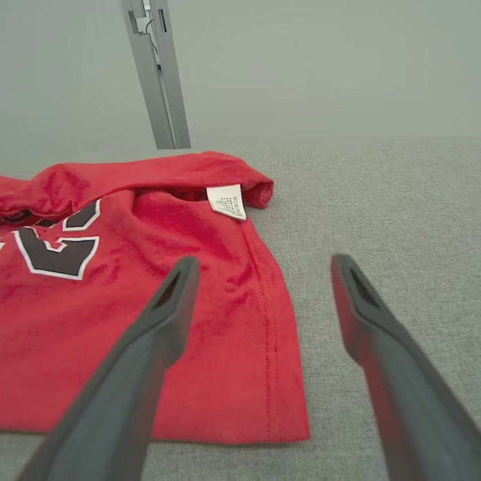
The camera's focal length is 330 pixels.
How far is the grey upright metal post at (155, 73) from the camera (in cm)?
66.0
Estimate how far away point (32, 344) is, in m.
0.181
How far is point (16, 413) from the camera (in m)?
0.158
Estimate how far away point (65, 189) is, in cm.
27.4
